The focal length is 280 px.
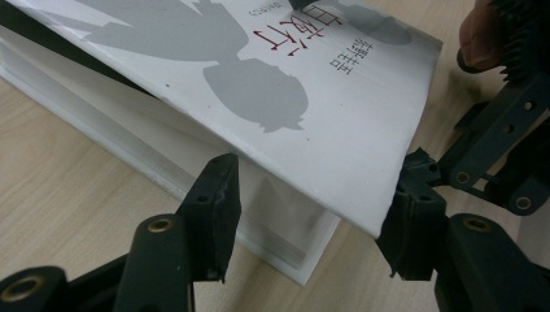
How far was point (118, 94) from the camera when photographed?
13.3 centimetres

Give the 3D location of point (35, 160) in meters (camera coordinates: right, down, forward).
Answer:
(-0.126, 0.002, 0.147)

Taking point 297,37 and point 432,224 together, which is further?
point 297,37

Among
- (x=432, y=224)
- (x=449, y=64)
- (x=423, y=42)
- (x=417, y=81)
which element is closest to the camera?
(x=432, y=224)

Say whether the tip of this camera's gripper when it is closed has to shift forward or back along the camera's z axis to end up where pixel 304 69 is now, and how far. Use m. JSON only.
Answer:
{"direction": "back", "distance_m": 0.027}

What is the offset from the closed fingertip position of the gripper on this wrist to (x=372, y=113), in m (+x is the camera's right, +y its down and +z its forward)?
(0.018, -0.020, -0.033)

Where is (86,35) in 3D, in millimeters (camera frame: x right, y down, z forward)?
(-52, -33, 77)

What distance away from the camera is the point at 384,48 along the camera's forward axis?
0.111 m

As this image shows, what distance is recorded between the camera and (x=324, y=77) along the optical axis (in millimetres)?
87

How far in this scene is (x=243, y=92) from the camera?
2.94 inches

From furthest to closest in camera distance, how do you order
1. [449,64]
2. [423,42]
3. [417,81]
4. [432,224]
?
[449,64]
[423,42]
[417,81]
[432,224]

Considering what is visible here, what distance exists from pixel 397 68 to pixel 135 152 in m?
0.136

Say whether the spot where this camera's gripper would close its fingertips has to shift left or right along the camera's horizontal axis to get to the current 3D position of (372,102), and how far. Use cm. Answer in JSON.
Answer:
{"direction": "right", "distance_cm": 2.0}

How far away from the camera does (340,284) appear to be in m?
0.137

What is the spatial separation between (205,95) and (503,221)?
0.181 m

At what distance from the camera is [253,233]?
141 mm

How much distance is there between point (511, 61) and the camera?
117 millimetres

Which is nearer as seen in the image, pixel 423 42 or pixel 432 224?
pixel 432 224

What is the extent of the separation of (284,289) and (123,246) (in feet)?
0.263

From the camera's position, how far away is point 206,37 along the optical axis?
0.086 meters

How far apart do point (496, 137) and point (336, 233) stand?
0.083 meters

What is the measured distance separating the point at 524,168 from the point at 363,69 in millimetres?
97

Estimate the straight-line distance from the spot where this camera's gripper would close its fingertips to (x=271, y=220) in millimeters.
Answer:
39

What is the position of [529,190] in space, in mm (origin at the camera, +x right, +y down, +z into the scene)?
(114, 15, 125)

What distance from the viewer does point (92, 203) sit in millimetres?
141

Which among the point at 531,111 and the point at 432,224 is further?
the point at 531,111
